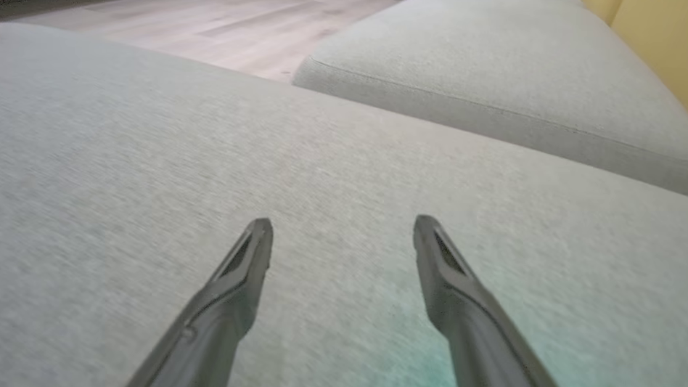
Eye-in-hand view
Depth-wise, the point at (194, 337) or the point at (483, 220): which comes first?
=> point at (194, 337)
How far is the point at (483, 220) away from the point at (309, 152), in m? Digits only.
=> 0.10
How far is the point at (148, 83) from me, looking through this camera, in m? Digits only.
=> 0.26
how far apart the point at (148, 83) and the point at (185, 244)
I need it in m. Digits only.
=> 0.18
What's the camera depth reading for the point at (352, 92), in m? Digits only.
=> 0.47
